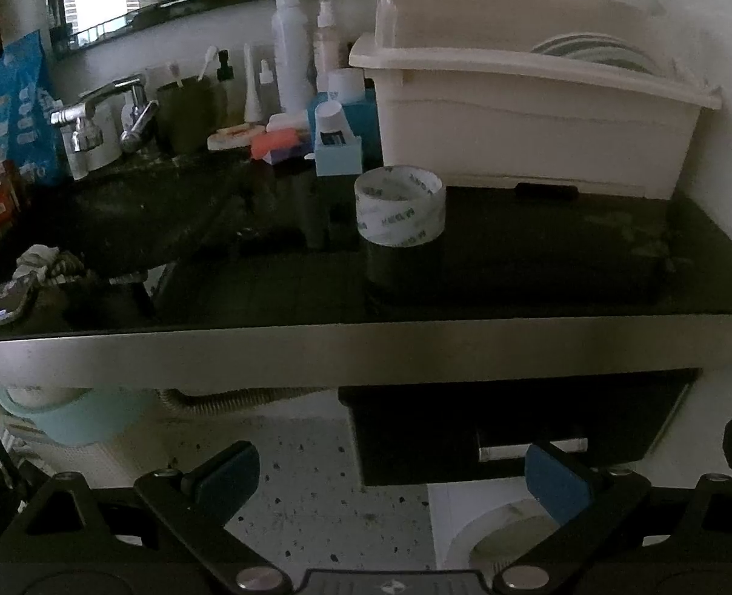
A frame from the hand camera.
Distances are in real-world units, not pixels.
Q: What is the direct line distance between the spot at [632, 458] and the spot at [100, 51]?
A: Approx. 109.6 centimeters.
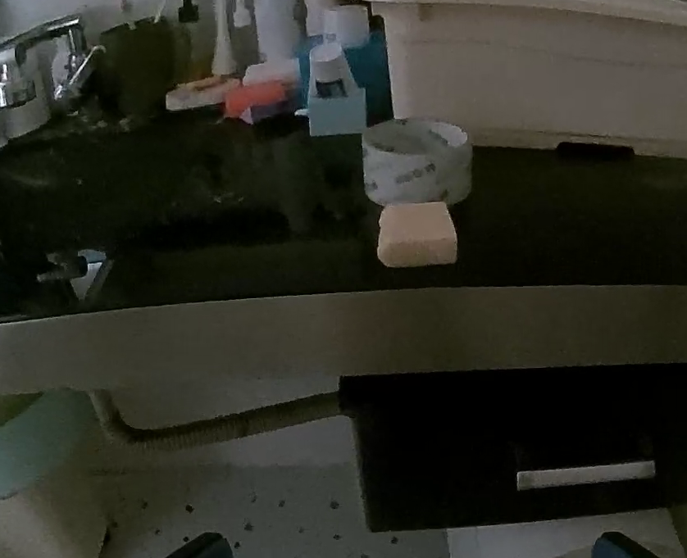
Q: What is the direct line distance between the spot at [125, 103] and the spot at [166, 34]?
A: Approx. 10.1 centimeters.
